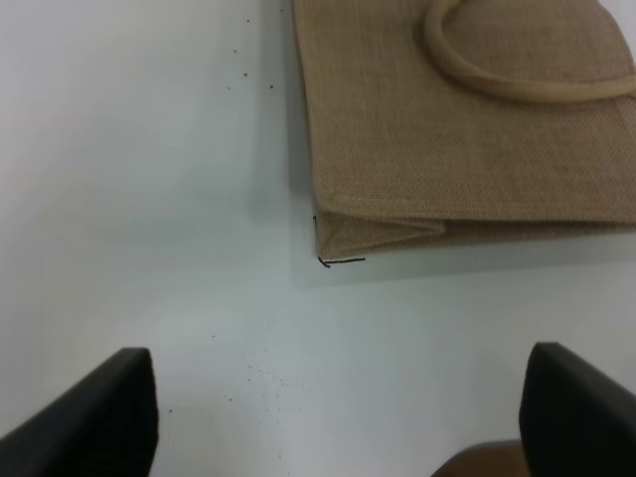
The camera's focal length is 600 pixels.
Which is the more faraway one, pixel x=295, y=448 or pixel x=576, y=85? pixel x=576, y=85
what is distance between pixel x=295, y=448 and pixel x=377, y=122
Give it in inches. Leave out the unit. 8.4
What's the z-distance of pixel x=398, y=292 from the camera? Give it in inches. Leave out the unit. 14.9
Which is at less depth: pixel x=377, y=122 or pixel x=344, y=202? pixel x=344, y=202
From the camera, how far is pixel x=294, y=284? Give it in inches. Leave out the unit. 14.9
How far back from the lens is pixel x=418, y=405? Give it in inches. Leave out the unit. 13.5
